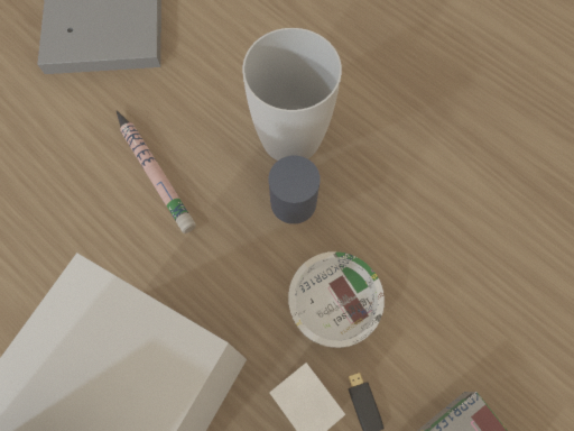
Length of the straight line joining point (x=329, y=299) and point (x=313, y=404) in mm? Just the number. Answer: 76
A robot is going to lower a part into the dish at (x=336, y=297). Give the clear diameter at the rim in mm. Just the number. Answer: 54
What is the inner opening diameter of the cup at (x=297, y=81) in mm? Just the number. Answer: 58
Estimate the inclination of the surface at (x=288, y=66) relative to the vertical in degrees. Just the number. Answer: 4
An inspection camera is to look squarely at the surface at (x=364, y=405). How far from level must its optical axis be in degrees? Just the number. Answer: 90
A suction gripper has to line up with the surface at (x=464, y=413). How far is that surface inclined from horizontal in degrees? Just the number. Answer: 1
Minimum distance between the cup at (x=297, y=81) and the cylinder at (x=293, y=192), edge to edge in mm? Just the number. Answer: 8
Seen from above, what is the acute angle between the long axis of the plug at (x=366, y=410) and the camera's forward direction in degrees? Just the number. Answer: 18
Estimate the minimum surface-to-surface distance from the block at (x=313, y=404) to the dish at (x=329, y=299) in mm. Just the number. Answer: 15
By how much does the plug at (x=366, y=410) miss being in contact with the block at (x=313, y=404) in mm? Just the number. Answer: 10
